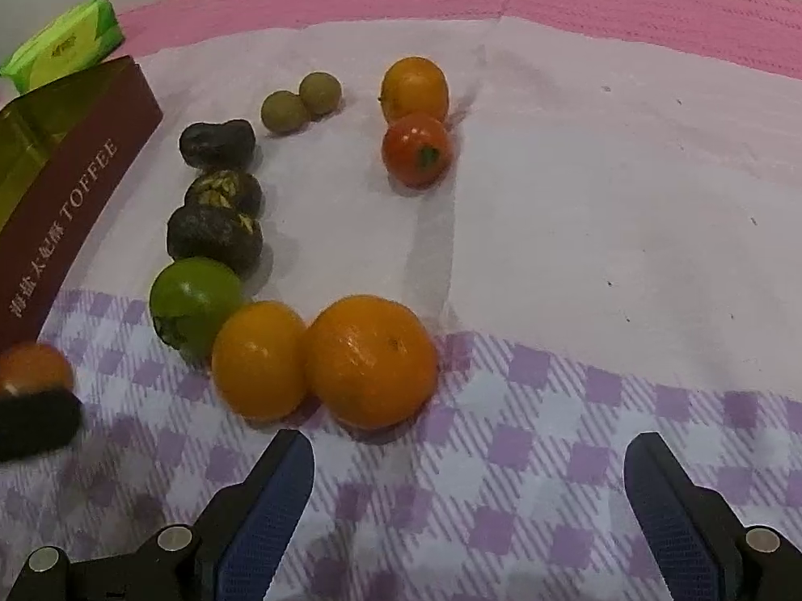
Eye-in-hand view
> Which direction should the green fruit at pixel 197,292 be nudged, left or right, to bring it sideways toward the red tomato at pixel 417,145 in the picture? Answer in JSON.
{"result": "right"}
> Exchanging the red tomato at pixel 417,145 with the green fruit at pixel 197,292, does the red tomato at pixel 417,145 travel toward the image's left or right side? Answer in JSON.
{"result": "left"}
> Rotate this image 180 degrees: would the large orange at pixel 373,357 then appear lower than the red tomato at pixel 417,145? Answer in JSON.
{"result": "no"}
